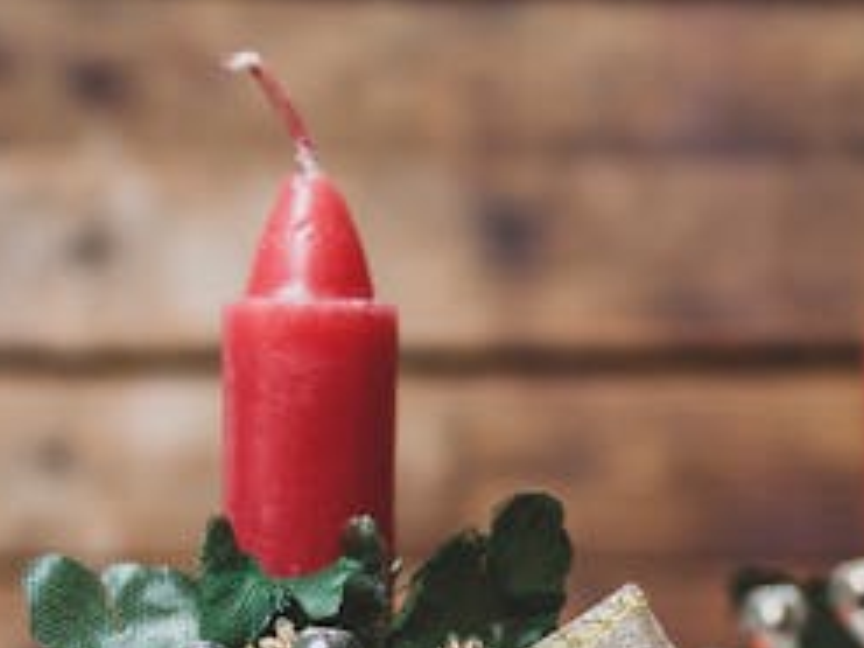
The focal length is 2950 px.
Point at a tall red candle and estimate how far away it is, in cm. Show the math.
Position in the image: (306, 373)
Opposite edges: (253, 54), (309, 569)
Span in the image = √((309 - 253)² + (569 - 54)²) = 518 px
True span ≈ 7.0 cm
Distance from the camera = focal length × true span / span in the image = 2950 × 7.0 / 518 = 39.9 cm
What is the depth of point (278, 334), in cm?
39.7
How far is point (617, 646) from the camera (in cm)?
38.8
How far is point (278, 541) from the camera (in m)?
0.40
